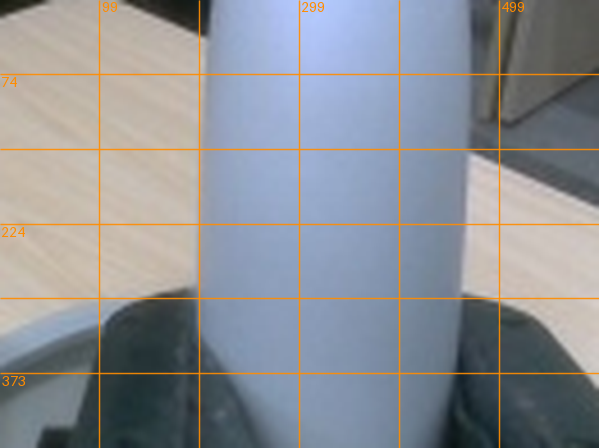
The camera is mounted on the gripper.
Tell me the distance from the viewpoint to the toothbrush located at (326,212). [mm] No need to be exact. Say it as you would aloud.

eighty-seven millimetres

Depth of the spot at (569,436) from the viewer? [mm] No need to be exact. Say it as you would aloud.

seventy-six millimetres

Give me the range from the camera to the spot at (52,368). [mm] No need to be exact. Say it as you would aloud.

one hundred fifty-seven millimetres

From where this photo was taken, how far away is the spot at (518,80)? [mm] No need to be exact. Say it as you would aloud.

one thousand nine hundred forty-one millimetres

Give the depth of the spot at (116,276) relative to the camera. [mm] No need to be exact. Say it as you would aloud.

three hundred fifty-one millimetres

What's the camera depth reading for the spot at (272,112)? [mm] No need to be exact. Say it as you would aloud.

eighty-eight millimetres

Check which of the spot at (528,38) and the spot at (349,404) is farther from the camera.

the spot at (528,38)

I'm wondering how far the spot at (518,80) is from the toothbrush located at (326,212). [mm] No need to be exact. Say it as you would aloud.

one thousand nine hundred sixteen millimetres

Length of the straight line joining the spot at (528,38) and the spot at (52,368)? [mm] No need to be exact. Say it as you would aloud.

one thousand eight hundred twenty-eight millimetres

